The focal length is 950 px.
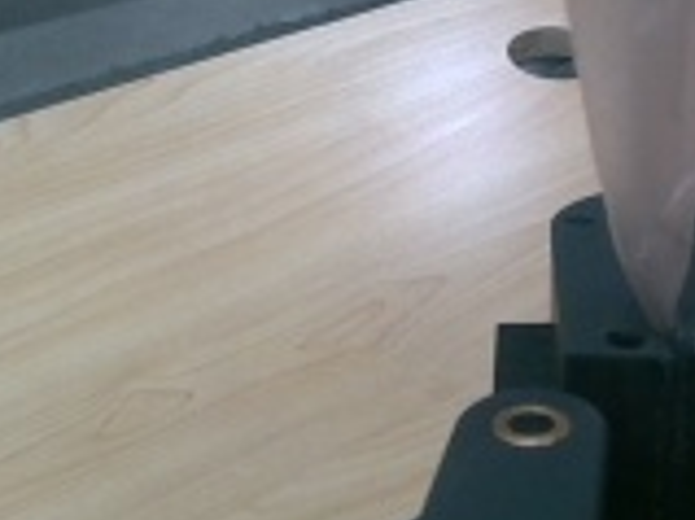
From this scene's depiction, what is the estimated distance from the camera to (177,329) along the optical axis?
1.156 ft

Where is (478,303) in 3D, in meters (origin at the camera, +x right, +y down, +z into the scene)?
(0.050, 0.016, 0.350)

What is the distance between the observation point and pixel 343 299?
0.358 metres

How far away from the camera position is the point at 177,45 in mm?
1617

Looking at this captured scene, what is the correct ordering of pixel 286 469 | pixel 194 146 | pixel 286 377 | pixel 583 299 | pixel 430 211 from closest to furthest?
pixel 583 299
pixel 286 469
pixel 286 377
pixel 430 211
pixel 194 146

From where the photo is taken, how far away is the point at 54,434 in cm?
32.5

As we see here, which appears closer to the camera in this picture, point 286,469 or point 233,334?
point 286,469

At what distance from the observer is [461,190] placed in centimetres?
39.7

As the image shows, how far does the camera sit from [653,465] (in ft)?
0.258

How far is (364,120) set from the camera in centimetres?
43.6

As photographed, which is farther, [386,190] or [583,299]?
[386,190]

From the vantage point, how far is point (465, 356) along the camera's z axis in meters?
0.333

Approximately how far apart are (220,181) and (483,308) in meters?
0.130

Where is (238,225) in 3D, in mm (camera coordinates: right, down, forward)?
(-41, -14, 391)

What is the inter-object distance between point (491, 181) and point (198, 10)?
1385 millimetres

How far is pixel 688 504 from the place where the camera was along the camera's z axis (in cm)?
7.8

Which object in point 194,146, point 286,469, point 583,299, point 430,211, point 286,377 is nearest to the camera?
point 583,299

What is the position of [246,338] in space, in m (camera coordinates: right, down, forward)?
(-0.033, 0.027, 0.347)

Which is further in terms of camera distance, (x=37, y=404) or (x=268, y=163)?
(x=268, y=163)

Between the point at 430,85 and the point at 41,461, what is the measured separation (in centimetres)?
24.0

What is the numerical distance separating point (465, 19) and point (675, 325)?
1.429 feet

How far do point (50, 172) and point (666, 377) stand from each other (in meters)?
0.379

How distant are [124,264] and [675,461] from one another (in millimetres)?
320
